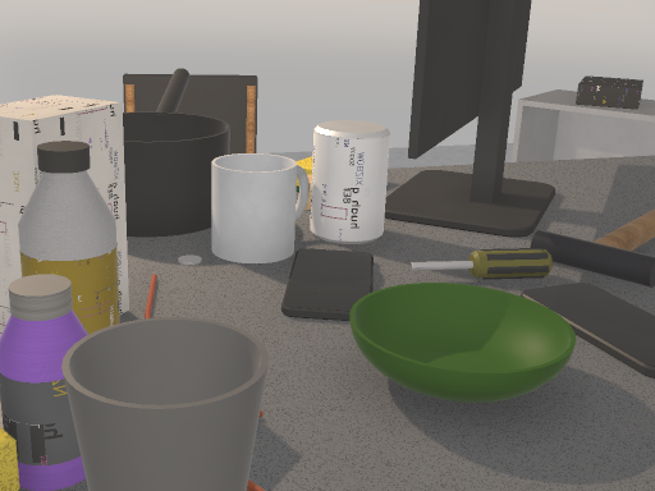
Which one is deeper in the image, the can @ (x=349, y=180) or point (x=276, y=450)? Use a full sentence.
In terms of distance to the camera, between point (x=276, y=450) and the can @ (x=349, y=180) the larger belongs to the can @ (x=349, y=180).
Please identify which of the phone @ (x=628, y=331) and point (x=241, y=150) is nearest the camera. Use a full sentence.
Depth-wise, of the phone @ (x=628, y=331) and point (x=241, y=150), the nearer is the phone @ (x=628, y=331).
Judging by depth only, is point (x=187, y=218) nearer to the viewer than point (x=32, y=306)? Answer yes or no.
no
